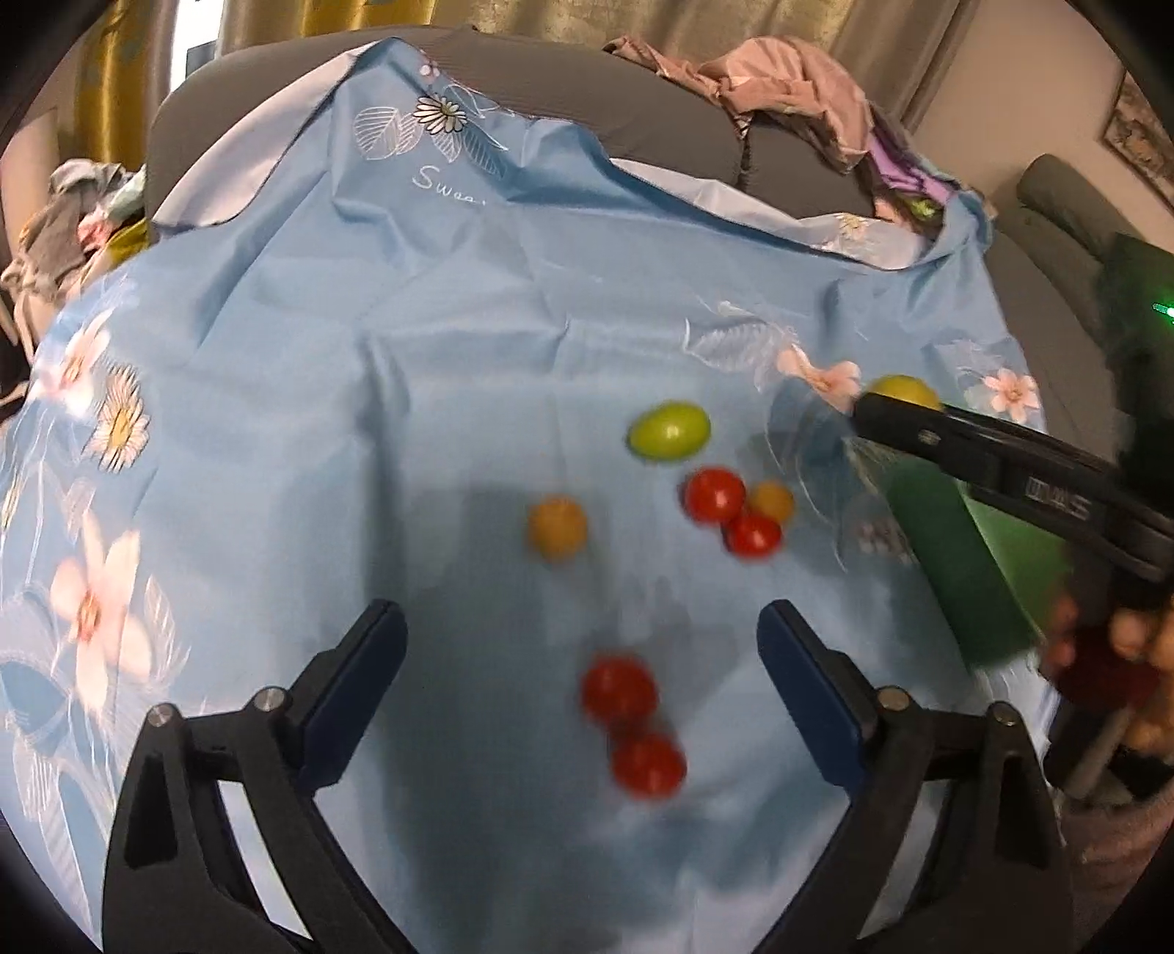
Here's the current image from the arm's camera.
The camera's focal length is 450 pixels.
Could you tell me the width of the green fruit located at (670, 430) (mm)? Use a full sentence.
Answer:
The true width of the green fruit located at (670, 430) is 32 mm.
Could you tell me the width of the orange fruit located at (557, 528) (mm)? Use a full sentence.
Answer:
The true width of the orange fruit located at (557, 528) is 25 mm.
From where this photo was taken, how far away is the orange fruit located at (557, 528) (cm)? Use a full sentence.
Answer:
In this image, the depth of the orange fruit located at (557, 528) is roughly 18.4 cm.
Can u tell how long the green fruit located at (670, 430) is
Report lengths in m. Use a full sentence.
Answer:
The span of the green fruit located at (670, 430) along its longest direction is 0.045 m.
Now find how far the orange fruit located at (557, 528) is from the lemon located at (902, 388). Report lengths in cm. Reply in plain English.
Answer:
Straight-line distance, the lemon located at (902, 388) to the orange fruit located at (557, 528): 17.1 cm.
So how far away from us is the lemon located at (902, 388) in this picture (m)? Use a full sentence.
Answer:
The distance between the lens and the lemon located at (902, 388) is 0.169 m.
